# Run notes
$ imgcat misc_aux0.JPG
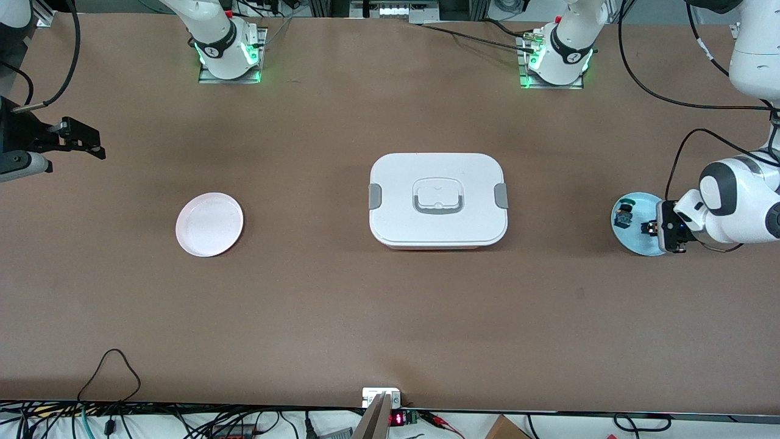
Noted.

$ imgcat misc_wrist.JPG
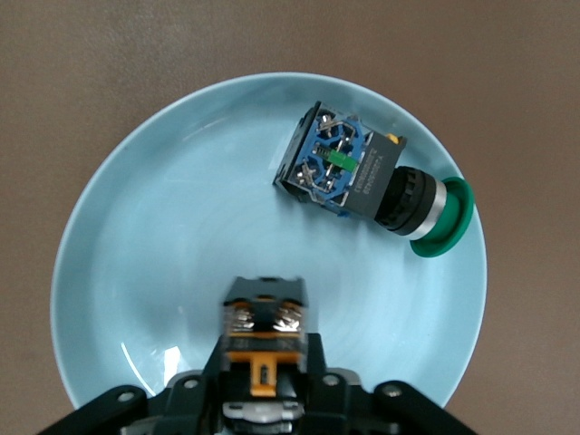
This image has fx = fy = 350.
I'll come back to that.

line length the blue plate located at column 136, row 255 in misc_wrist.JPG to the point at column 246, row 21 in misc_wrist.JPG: 4.3 inches.
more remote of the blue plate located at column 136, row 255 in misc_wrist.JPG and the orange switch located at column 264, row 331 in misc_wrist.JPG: The blue plate.
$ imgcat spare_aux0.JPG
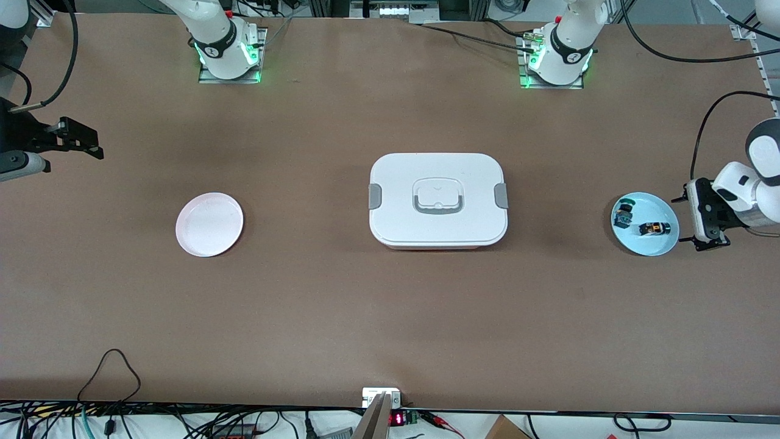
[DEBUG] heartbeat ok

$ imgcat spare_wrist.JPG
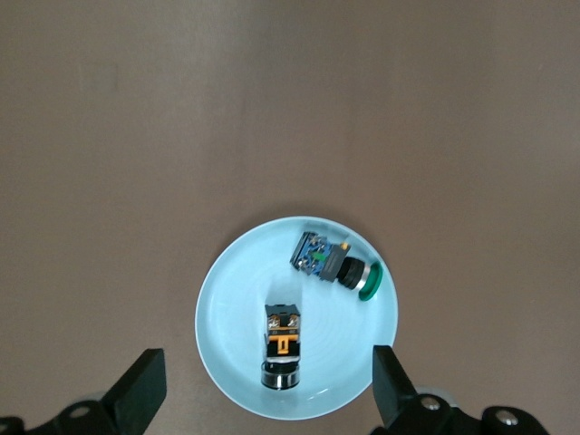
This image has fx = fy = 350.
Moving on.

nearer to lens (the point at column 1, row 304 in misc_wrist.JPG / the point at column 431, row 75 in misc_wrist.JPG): The point at column 1, row 304 in misc_wrist.JPG.
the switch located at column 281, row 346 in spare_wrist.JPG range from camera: 11.3 inches.
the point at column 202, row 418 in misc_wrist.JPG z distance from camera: 3.7 inches.
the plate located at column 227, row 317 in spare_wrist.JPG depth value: 12.6 inches.
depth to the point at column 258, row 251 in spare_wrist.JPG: 12.7 inches.
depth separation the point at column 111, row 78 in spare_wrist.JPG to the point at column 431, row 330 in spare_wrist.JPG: 2.1 inches.
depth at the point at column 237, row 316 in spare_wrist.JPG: 12.7 inches.
